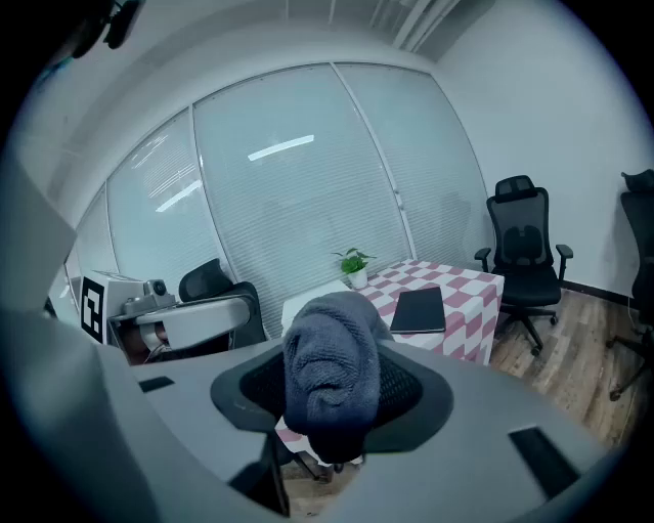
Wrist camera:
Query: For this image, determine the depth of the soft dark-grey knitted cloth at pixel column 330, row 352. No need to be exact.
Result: 6 centimetres.
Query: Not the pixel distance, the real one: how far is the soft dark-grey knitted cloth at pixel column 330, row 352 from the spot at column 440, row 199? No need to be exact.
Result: 133 centimetres.
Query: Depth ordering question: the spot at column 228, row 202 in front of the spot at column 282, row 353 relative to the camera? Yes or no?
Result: No.
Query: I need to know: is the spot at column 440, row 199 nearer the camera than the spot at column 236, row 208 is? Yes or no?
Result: No.
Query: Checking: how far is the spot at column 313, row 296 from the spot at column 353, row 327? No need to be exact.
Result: 69 centimetres.
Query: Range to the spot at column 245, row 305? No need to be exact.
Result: 12 centimetres.
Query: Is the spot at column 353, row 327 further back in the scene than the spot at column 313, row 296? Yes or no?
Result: No.
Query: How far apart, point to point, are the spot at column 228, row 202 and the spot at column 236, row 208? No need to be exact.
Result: 7 centimetres.
